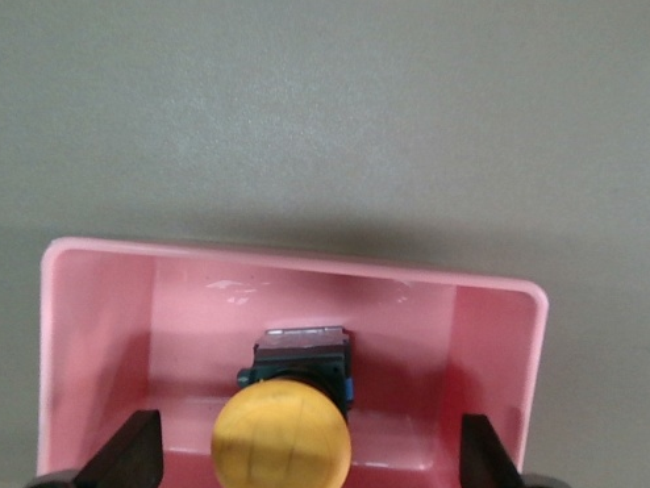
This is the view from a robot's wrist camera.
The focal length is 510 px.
- the yellow button at <282, 449> observed depth (mm): 136
- distance from camera to the pink bin at <98, 320> (mm): 170
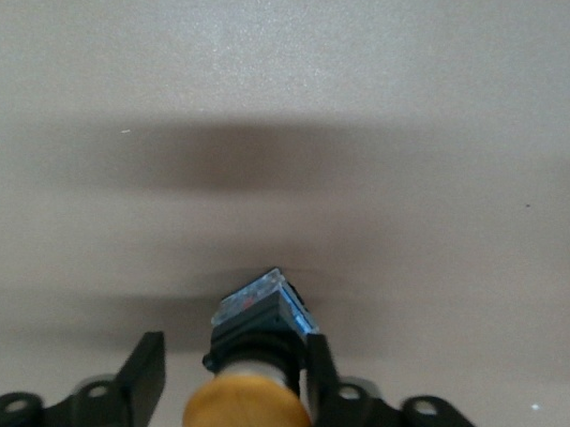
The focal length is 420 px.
- the point at <526, 60> observed depth (mm): 170
- distance from camera to the point at <411, 155> (mm): 178
